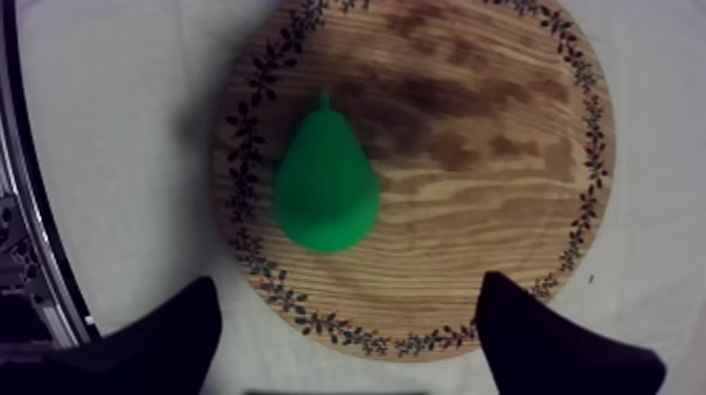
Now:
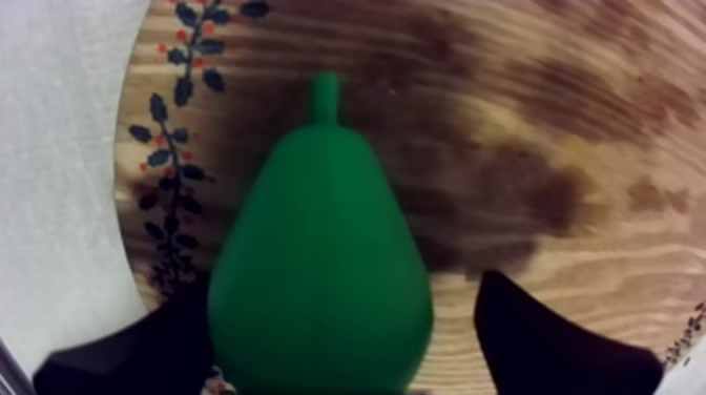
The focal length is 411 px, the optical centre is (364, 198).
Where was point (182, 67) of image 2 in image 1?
[256, 88]
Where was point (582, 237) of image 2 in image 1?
[465, 171]
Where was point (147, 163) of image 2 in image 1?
[234, 135]
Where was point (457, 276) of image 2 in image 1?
[393, 195]
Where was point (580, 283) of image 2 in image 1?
[472, 201]
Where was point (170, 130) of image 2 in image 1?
[248, 118]
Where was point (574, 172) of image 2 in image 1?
[450, 134]
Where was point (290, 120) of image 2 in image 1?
[306, 113]
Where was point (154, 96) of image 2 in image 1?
[241, 102]
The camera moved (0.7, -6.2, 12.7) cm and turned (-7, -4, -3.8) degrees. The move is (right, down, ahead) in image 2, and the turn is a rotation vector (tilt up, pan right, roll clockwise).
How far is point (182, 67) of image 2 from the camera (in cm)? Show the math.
In image 1: (256, 88)
Lens distortion: too large to triangulate
Estimated depth ≈ 10.2 cm
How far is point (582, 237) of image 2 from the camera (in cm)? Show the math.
In image 1: (465, 171)
Lens distortion: too large to triangulate
Estimated depth ≈ 14.3 cm
